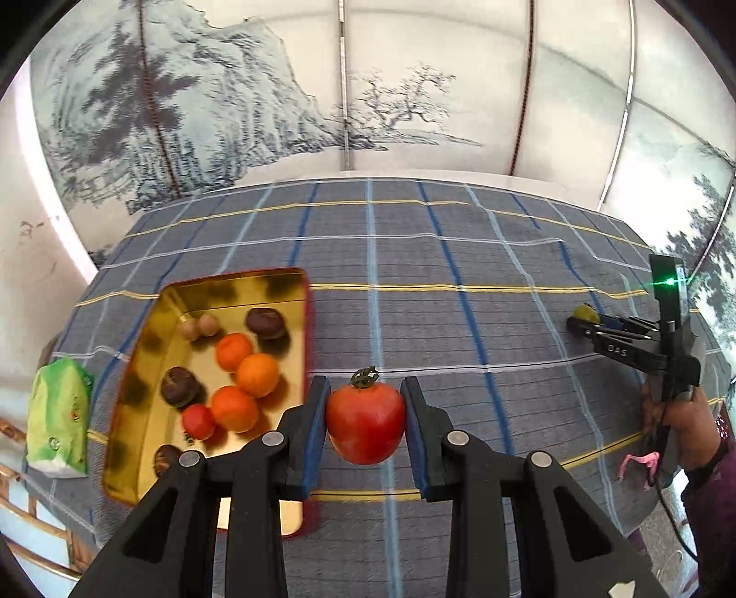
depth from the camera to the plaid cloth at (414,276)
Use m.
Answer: 0.333
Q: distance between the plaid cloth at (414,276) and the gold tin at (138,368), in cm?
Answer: 32.0
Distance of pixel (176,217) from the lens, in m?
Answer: 0.485
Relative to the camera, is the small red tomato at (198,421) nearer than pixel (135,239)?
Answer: Yes.
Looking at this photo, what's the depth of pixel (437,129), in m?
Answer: 0.622
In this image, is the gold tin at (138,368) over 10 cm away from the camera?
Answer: Yes.
